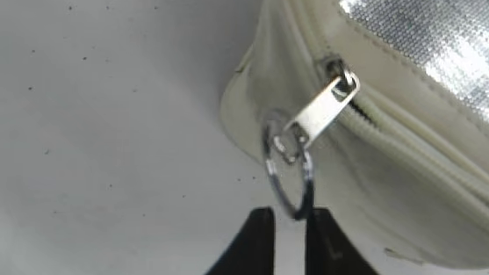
The off-center distance of the bag located at (437, 165) from the gripper centerline is 0.039 m right.
